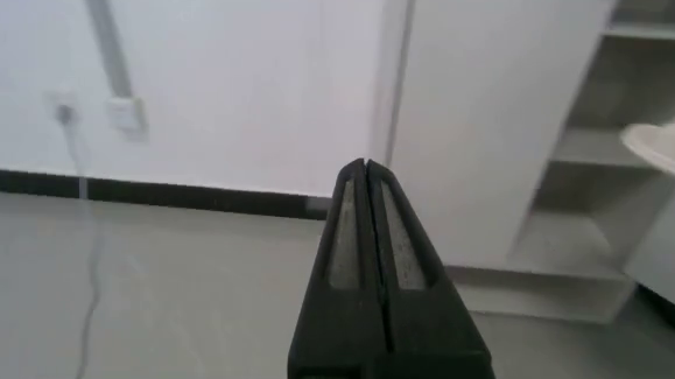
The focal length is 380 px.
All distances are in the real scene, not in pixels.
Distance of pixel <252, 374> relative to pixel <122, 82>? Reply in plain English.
Straight line: 71.2 centimeters.

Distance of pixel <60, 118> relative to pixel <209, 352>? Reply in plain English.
Straight line: 68.8 centimeters.

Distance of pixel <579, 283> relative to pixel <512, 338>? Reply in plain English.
Straight line: 23.9 centimeters.

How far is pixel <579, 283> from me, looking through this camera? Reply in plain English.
Roughly 91.2 centimeters.

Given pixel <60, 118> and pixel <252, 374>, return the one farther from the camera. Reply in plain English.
Pixel <60, 118> sits farther back.

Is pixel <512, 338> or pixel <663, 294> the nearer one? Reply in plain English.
It's pixel <663, 294>.

